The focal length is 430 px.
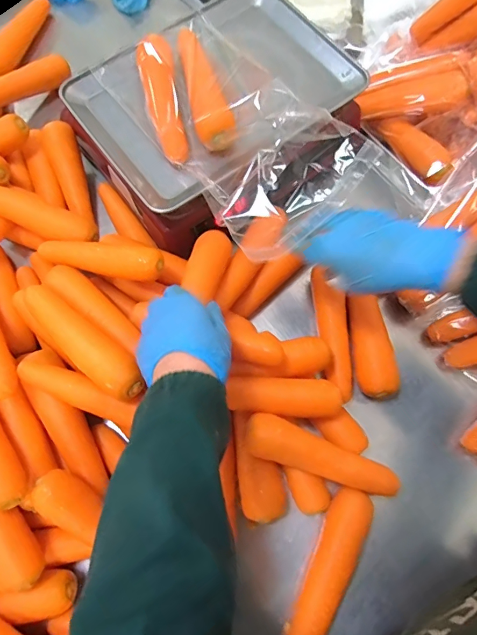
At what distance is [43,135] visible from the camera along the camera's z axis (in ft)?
1.927

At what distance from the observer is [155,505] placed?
0.267 m

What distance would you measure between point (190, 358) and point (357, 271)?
0.176 m

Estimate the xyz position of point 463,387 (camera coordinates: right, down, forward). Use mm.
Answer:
(271, 84, 518)

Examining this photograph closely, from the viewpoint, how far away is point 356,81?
0.545m

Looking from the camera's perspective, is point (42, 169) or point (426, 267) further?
point (42, 169)

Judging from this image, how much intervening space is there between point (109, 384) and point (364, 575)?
12.99 inches

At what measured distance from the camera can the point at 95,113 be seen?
0.537m

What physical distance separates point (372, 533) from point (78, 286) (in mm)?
420

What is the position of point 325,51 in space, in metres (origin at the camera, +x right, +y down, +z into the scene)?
(0.112, -0.346, 0.559)

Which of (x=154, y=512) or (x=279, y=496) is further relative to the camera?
(x=279, y=496)

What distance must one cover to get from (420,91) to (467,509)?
0.542 meters

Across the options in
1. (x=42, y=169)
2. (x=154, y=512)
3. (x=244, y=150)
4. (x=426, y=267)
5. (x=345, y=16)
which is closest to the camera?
(x=154, y=512)

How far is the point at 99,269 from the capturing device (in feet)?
1.569

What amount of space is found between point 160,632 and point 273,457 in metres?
0.218

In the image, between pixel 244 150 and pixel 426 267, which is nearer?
pixel 426 267

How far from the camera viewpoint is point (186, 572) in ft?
0.820

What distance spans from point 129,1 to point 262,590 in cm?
92.0

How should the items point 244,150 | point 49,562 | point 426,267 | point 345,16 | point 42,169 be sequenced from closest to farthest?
point 426,267
point 49,562
point 244,150
point 42,169
point 345,16

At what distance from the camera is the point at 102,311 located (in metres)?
0.468

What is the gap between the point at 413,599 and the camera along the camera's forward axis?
448 millimetres

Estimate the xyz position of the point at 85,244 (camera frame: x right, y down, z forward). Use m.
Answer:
(-0.180, -0.086, 0.499)

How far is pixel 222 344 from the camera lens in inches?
14.44
